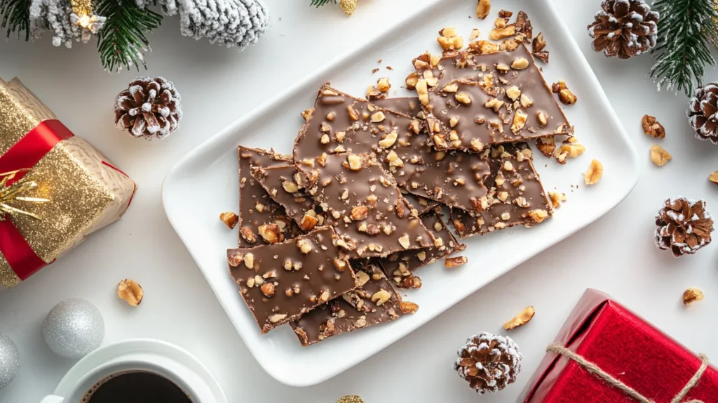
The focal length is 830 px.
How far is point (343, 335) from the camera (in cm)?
53.9
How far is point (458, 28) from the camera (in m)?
0.547
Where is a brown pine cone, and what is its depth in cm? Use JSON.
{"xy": [148, 109], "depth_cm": 51.9}
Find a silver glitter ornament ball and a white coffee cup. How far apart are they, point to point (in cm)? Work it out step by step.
Silver glitter ornament ball: pixel (73, 328), depth ≈ 52.8 cm
White coffee cup: pixel (139, 362), depth ≈ 50.5 cm
Difference across the image ≈ 5.0 cm
Depth difference = 52.8 − 50.5 = 2.3 cm
Total distance = √(difference across the image² + depth difference²) = √(5.0² + 2.3²) = 5.5 cm
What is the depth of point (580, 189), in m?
0.542
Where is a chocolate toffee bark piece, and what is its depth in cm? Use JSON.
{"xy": [490, 101], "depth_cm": 52.4}
